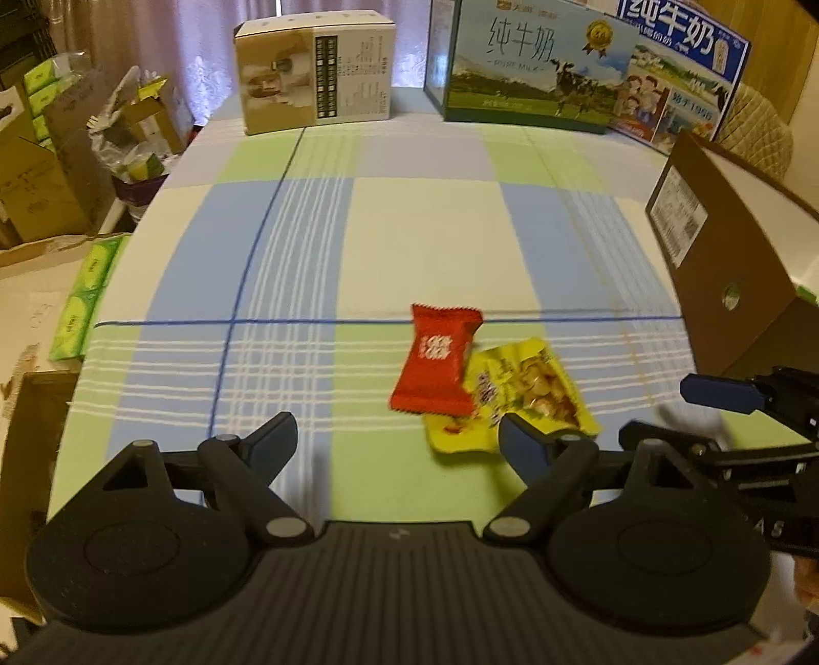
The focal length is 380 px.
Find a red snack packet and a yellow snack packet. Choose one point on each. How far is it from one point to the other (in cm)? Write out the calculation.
Red snack packet: at (430, 379), depth ≈ 20.9 cm
Yellow snack packet: at (521, 379), depth ≈ 20.9 cm
Difference across the image ≈ 5.3 cm
Depth difference = 20.9 − 20.9 = 0.0 cm
Total distance = √(difference across the image² + depth difference²) = √(5.3² + 0.0²) = 5.3 cm
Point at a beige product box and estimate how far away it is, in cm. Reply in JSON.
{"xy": [322, 68], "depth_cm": 35.7}
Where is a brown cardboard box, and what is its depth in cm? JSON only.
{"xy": [706, 213], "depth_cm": 24.3}
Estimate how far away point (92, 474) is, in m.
0.168
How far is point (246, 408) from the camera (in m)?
0.210
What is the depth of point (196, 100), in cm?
112.8
